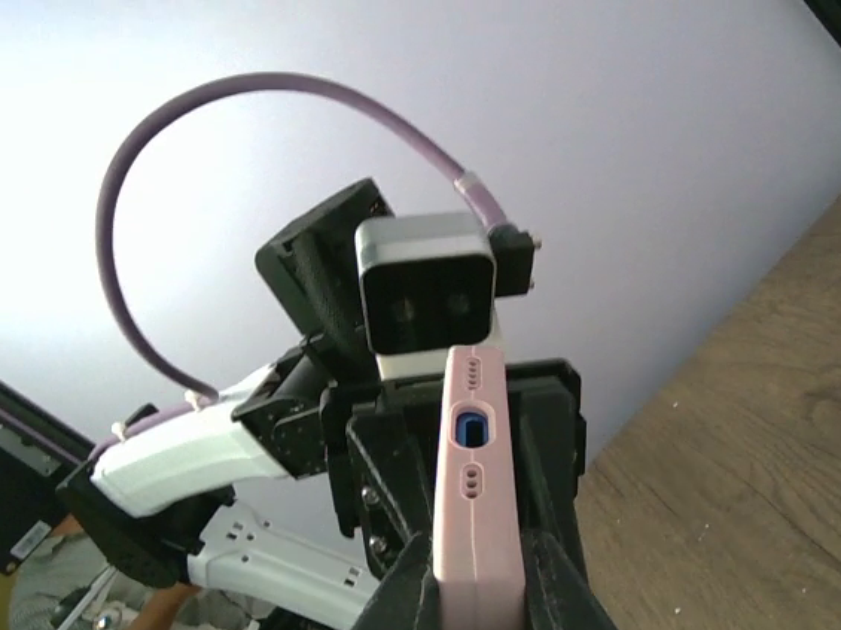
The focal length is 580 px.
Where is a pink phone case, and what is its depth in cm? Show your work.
Location: (478, 551)
Endpoints: (434, 531), (518, 530)
Size in pixels = √((518 − 434)² + (531 − 530)²) = 84 px
Real size ≈ 1.2 cm
Distance = focal length × real size / size in pixels = 580 × 1.2 / 84 = 8.3 cm
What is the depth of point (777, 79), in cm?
71.8
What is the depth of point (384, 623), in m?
0.063
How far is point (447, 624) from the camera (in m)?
0.073
